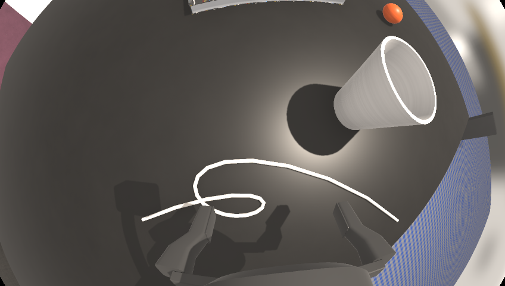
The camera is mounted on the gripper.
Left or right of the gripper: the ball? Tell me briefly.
Going by the photo, right.
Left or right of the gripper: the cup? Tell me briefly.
Going by the photo, right.
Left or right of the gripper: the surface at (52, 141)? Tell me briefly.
Going by the photo, left.
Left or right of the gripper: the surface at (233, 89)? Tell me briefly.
Going by the photo, left.
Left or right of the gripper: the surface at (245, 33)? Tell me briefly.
Going by the photo, left.
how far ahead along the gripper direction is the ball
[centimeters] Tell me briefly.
Roughly 17.8 cm.
